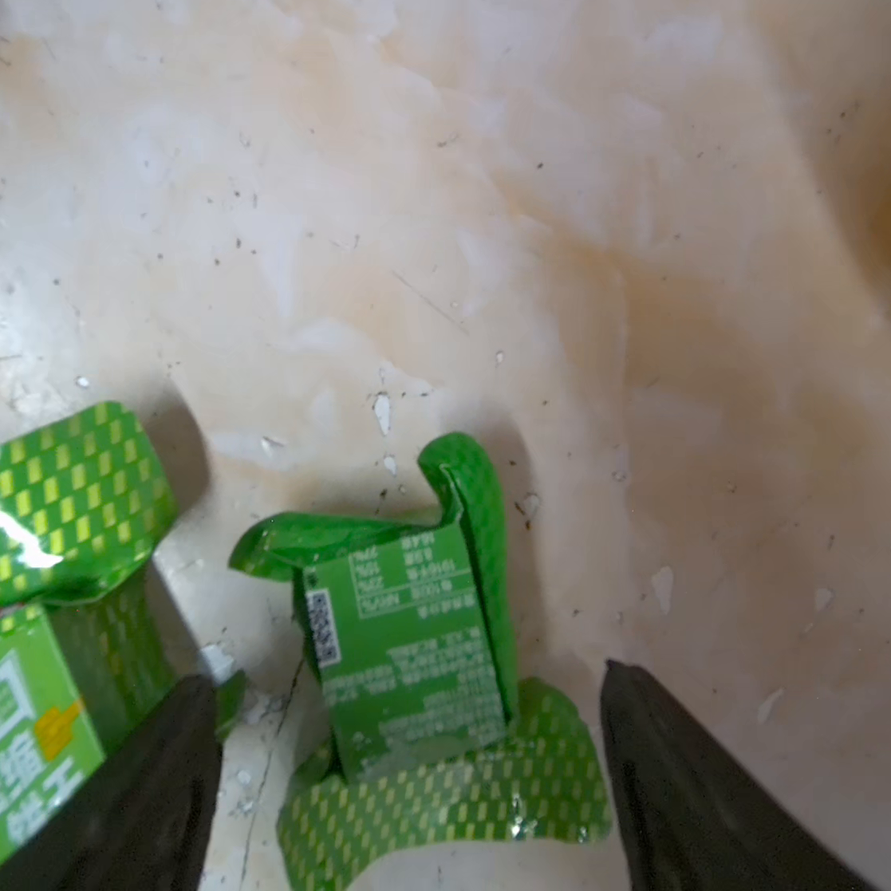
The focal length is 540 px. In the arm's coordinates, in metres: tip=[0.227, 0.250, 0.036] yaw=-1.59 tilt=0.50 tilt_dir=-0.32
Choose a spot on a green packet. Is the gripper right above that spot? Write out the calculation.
Green packet: at (455, 756)
Where the gripper would land: (410, 680)
Offset right in the image ~ 0.009 m
Offset up in the image ~ -0.015 m
Image right, in the arm's axes = (cos(yaw), sin(yaw)) = (cos(-1.59), sin(-1.59)) = (-0.019, -1.000)
Image up, in the arm's axes = (-sin(yaw), cos(yaw)) = (1.000, -0.019)
Move = offset right * image right + offset up * image up = 0.009 * (-0.019, -1.000) + (-0.015) * (1.000, -0.019) = (-0.015, -0.009) m
New position = tip + move = (0.227, 0.250) + (-0.015, -0.009) = (0.212, 0.241) m
Length of the move = sqrt((-0.015)**2 + (-0.009)**2) = 0.017 m
Lined up (within 0.02 m)? 0.017 < 0.02, so yes
